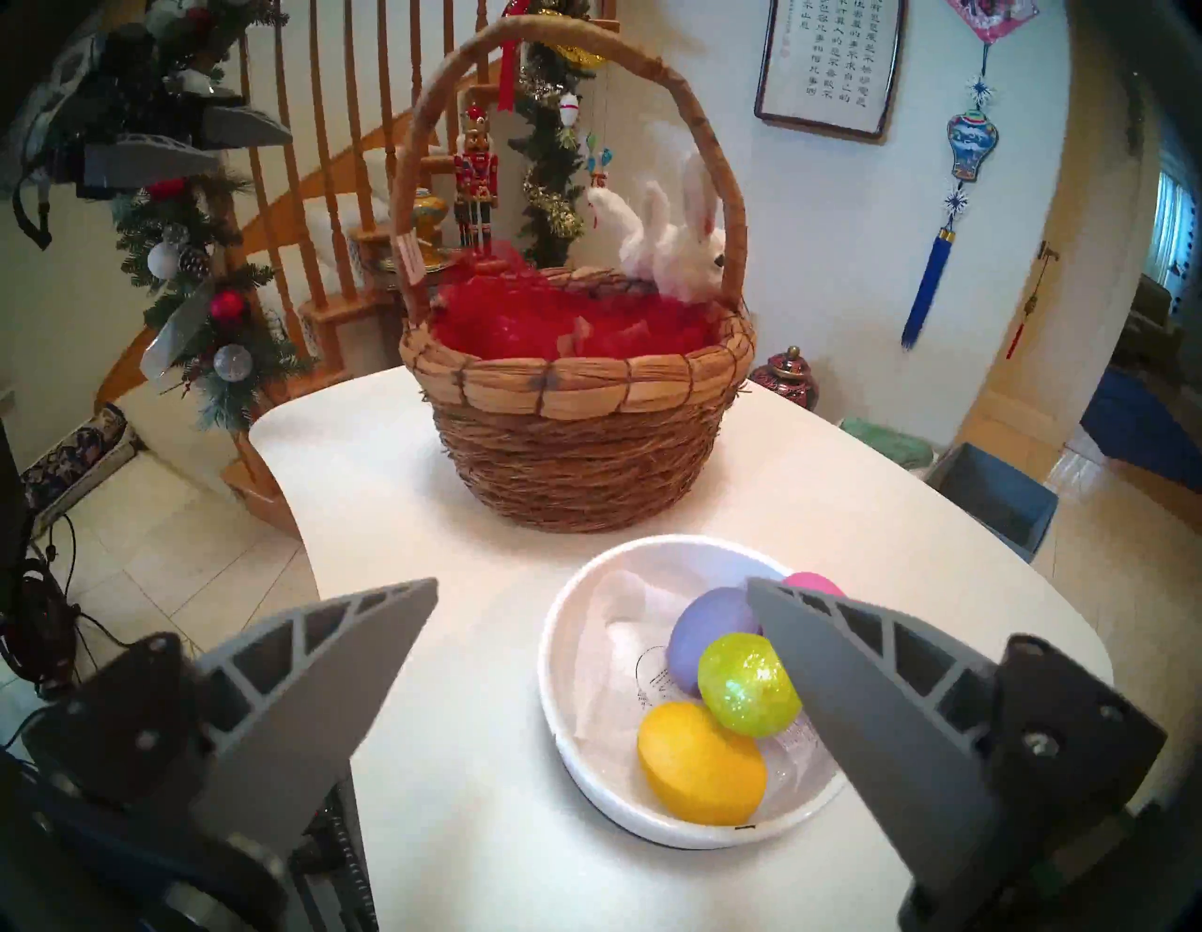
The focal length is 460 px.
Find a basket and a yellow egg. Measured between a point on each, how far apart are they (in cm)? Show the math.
Basket: pixel (565, 445), depth ≈ 25.3 cm
Yellow egg: pixel (707, 772), depth ≈ 14.8 cm
Gap in the image plane ≈ 13.0 cm
Depth gap = 25.3 - 14.8 = 10.5 cm
Total distance = sqrt(gap in the image plane^2 + depth gap^2) = sqrt(13.0^2 + 10.5^2) = 16.7 cm
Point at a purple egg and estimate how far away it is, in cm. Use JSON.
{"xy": [720, 613], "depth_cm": 19.8}
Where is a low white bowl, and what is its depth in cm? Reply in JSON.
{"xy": [690, 564], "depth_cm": 23.9}
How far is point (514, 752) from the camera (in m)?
0.197
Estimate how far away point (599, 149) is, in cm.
115.5
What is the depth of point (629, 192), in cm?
136.1
